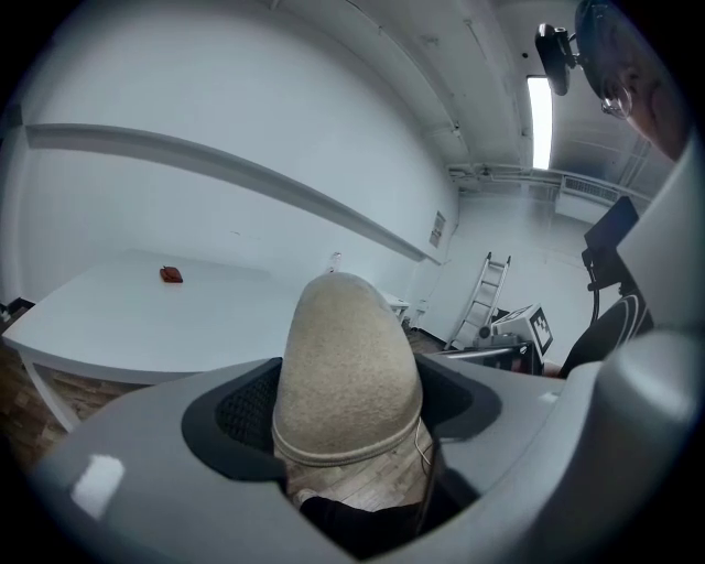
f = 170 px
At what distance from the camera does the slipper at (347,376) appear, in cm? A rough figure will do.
About 6 cm from the camera.
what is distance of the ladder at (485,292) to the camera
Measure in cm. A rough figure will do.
Roughly 230 cm from the viewpoint.
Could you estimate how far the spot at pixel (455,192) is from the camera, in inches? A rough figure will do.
Depth: 96 in.
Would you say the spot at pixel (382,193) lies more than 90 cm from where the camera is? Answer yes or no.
Yes
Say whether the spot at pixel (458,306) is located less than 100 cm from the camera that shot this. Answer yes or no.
No
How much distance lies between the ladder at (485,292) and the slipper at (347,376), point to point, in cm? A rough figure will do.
It comes to 314 cm.
